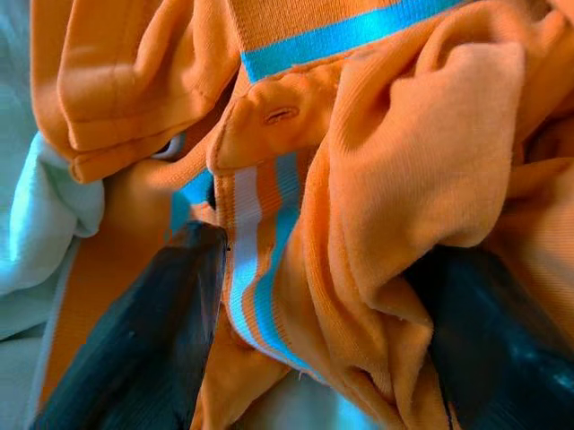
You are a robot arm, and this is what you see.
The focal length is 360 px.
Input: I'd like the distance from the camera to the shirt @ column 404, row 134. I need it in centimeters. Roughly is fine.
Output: Maybe 6 cm.
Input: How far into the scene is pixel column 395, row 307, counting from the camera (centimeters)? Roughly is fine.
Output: Pixel column 395, row 307 sits about 7 cm away.
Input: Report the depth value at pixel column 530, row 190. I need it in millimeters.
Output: 75 mm from the camera.
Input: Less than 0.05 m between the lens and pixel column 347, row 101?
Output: no
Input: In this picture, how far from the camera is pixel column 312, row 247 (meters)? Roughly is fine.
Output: It's roughly 0.08 m from the lens.
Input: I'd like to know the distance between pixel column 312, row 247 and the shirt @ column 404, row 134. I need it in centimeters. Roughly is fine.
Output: That's roughly 3 cm.
